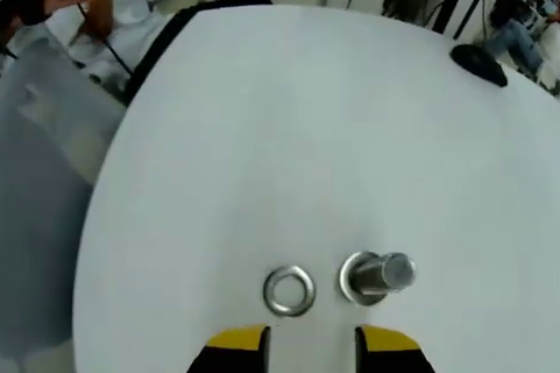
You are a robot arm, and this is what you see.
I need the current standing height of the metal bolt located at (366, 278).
67 millimetres

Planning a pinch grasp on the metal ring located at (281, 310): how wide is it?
35 millimetres

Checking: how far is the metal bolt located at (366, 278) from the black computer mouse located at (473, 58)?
364 millimetres

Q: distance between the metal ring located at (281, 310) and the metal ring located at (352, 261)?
59 millimetres

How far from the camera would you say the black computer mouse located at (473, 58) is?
241 millimetres

